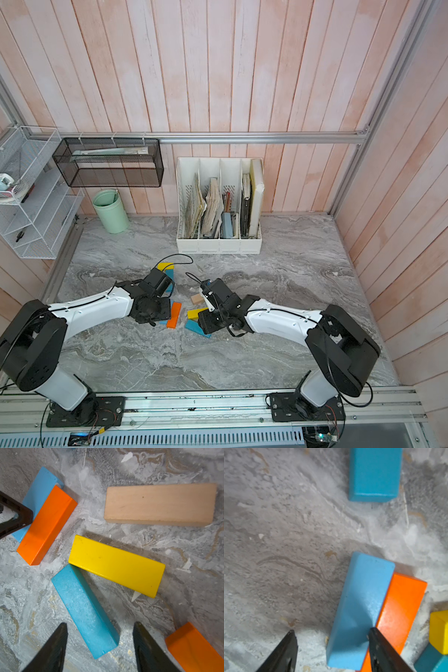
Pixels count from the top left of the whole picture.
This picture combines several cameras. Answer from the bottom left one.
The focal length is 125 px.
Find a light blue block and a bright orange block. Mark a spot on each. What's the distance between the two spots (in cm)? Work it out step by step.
Light blue block: at (38, 492), depth ≈ 14.8 cm
Bright orange block: at (47, 525), depth ≈ 14.4 cm
Gap across the image ≈ 4.0 cm
Depth gap = 14.8 - 14.4 = 0.4 cm
Straight-line distance = √(gap across the image² + depth gap²) = √(4.0² + 0.4²) = 4.0 cm
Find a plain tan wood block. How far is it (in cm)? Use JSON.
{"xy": [160, 504], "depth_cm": 11.0}
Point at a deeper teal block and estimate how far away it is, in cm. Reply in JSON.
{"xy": [84, 613], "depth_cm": 12.8}
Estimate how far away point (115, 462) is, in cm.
13.7
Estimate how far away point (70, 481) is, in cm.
15.2
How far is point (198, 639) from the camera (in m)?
0.10
